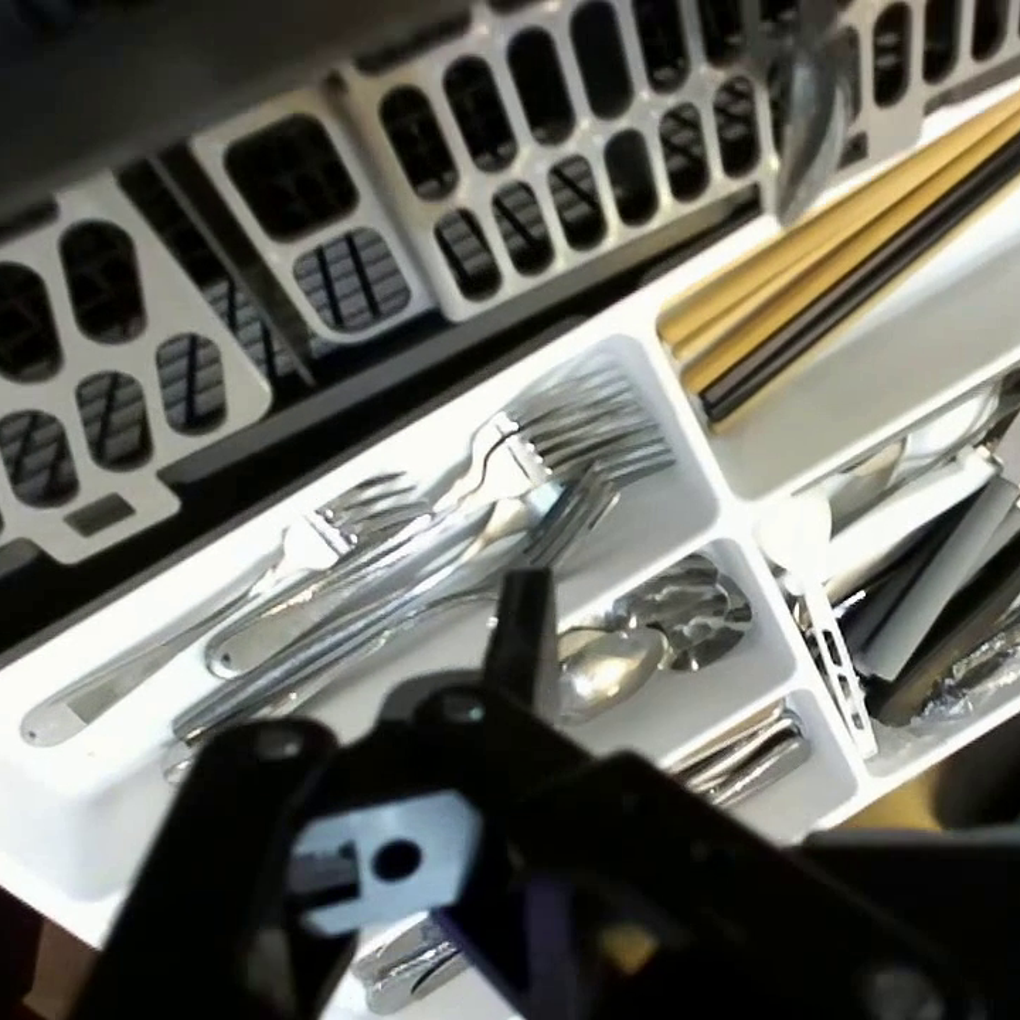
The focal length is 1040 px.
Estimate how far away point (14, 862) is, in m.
0.35
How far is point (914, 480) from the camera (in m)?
0.44
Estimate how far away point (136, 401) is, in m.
0.20
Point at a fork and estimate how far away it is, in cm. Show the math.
Pixel: (377, 505)
Edges: (21, 735), (407, 484)
Size in the image = √((407 − 21)² + (735 − 484)²) = 460 px
Real size ≈ 16.3 cm
Distance = focal length × real size ÷ size in the image = 1040 × 16.3 ÷ 460 = 36.9 cm
